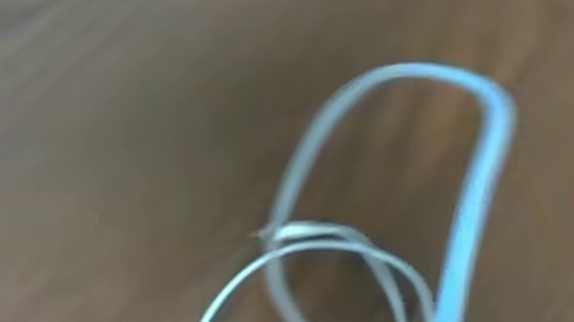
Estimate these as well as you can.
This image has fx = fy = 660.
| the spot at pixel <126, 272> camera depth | 31.9 cm |
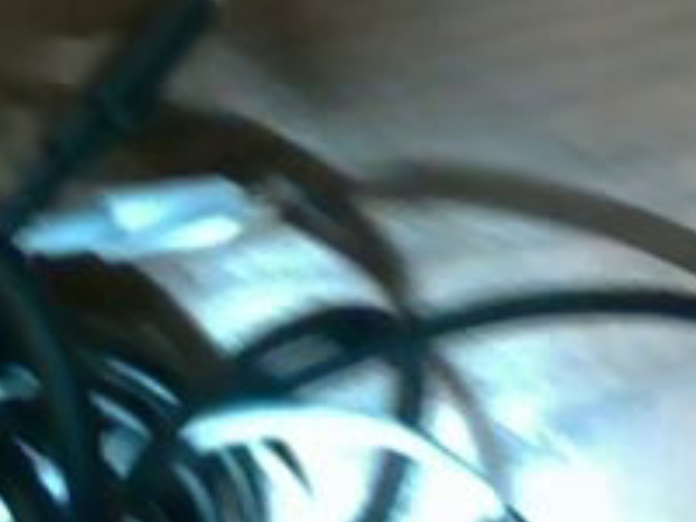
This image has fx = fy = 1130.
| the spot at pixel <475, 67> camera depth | 14.3 cm |
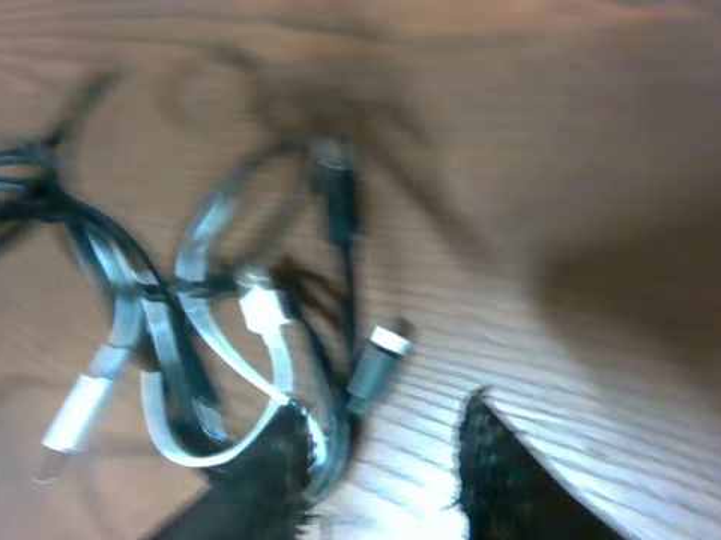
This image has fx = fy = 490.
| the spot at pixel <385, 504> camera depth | 17.3 cm |
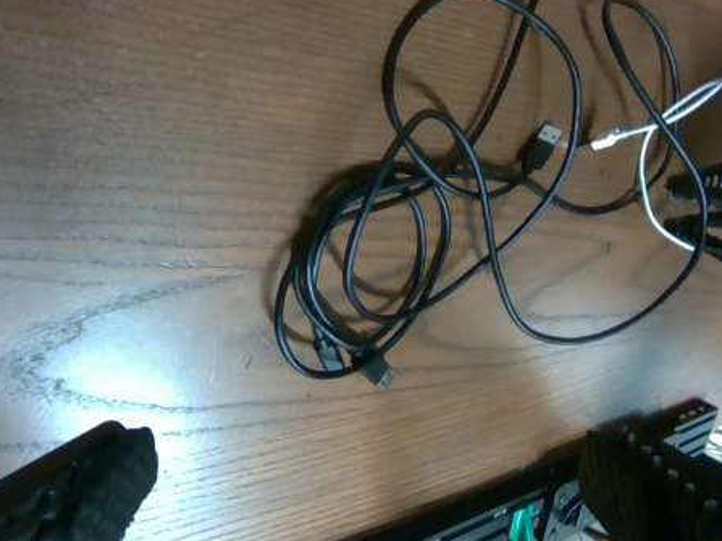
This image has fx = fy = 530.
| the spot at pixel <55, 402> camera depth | 23.3 cm |
